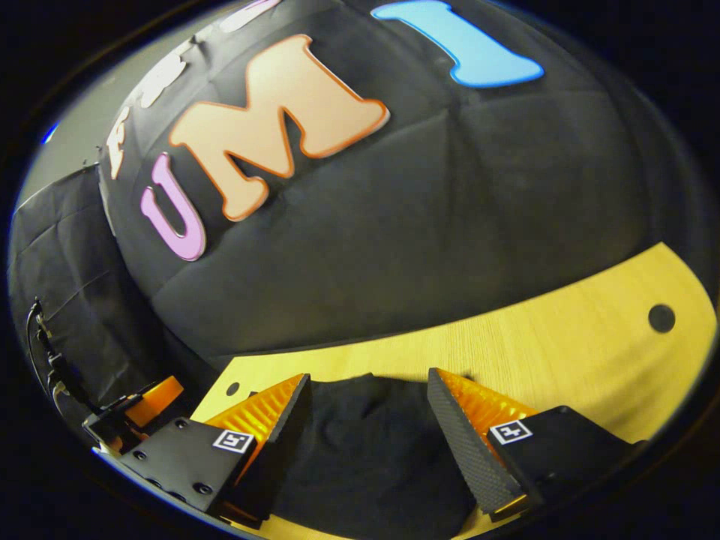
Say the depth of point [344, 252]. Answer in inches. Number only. 16
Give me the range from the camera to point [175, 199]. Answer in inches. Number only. 17
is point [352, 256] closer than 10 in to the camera No
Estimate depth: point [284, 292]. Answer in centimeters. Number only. 49
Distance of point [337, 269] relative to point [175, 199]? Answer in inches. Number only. 17
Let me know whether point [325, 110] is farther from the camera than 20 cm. Yes
